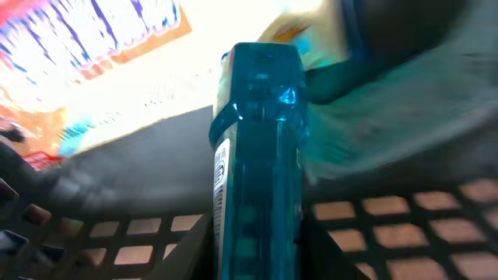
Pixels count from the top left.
The range from the camera to the bottle seen at (x=258, y=125) is 7.9cm.
The lateral offset of the bottle seen at (x=258, y=125) from the gripper fingertips is 0.4cm right.
Judging by the wrist camera, the tool tip reaches alignment with the bottle seen at (x=258, y=125) by moving up.
